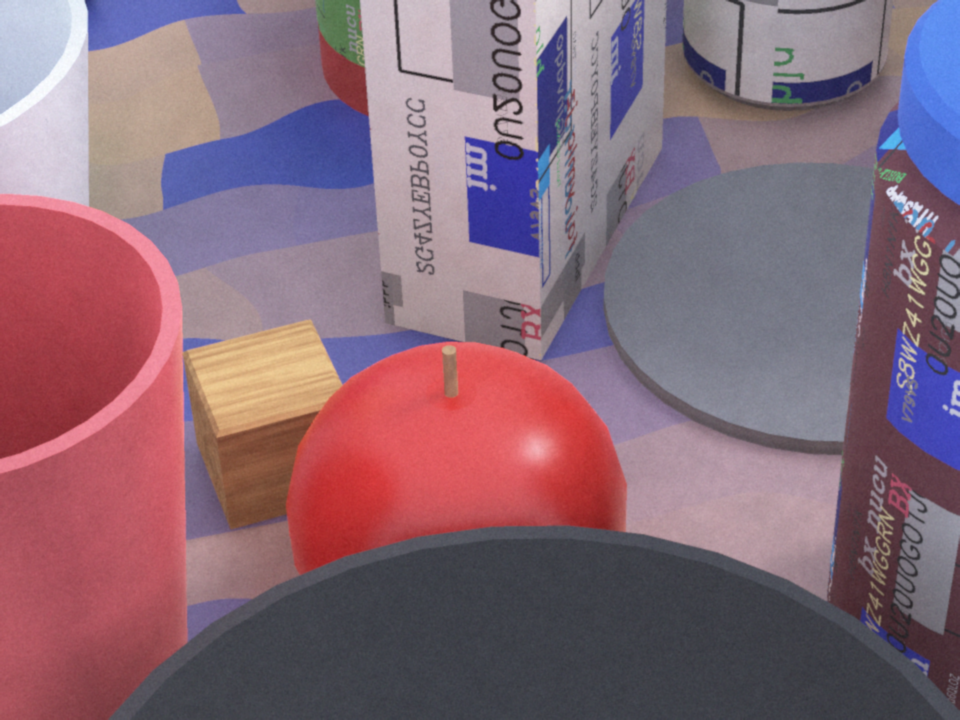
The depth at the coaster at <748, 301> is 48.6cm.
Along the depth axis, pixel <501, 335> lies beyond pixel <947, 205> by 14.9cm.
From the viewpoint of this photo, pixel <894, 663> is 33.6cm away.
